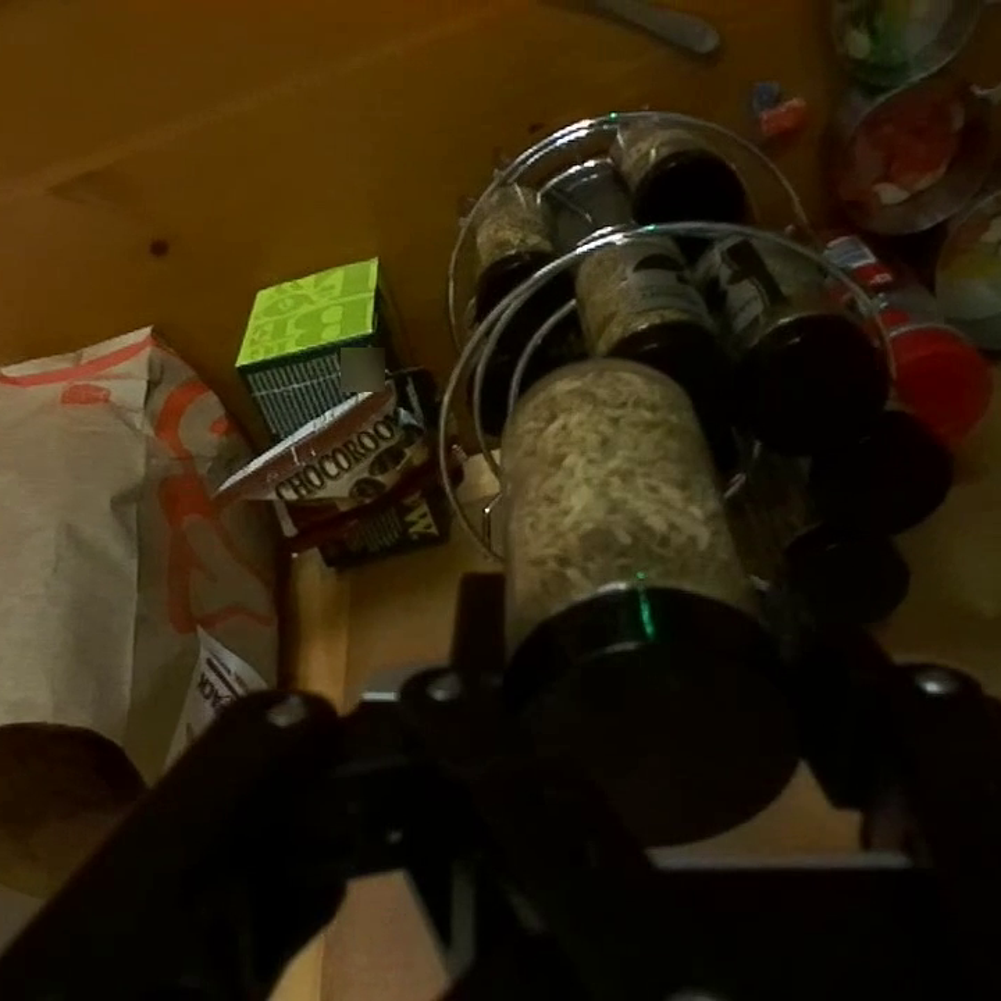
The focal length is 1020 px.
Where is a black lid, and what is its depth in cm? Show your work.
Position in the image: (876, 481)
Edge pixels: (823, 518), (939, 442)
Span in the image = √((939 - 823)² + (518 - 442)²) = 139 px
True span ≈ 4.4 cm
Distance from the camera = focal length · true span / span in the image = 1020 · 4.4 / 139 = 32.3 cm
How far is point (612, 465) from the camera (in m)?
0.176
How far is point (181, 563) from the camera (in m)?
0.454
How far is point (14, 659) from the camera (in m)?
0.371
